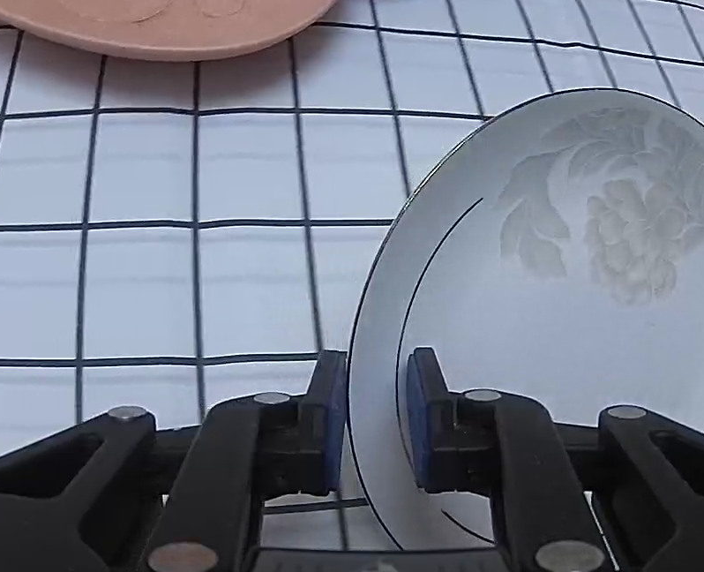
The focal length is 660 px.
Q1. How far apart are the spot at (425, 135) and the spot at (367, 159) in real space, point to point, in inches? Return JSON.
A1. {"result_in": 1.1}

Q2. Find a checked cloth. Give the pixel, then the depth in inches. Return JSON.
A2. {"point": [31, 193], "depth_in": 8.3}

